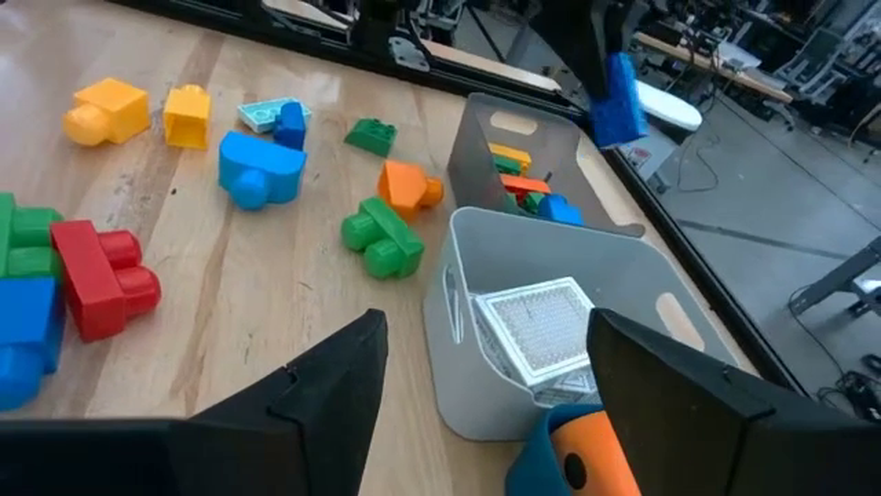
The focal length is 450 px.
> What is the lateral distance, with direction, from the gripper tips to the blue brick at x=32, y=298, in millimeters? Just the number. Use signs: + is left.
211
> I need the distance from the fingertips to the green brick at x=377, y=234. (Unit: millimeters) Just the number.
246
> If we only count the gripper's forward direction, how far is the blue brick at x=32, y=298 from the fingertips, in millimeters? Just the number.
97
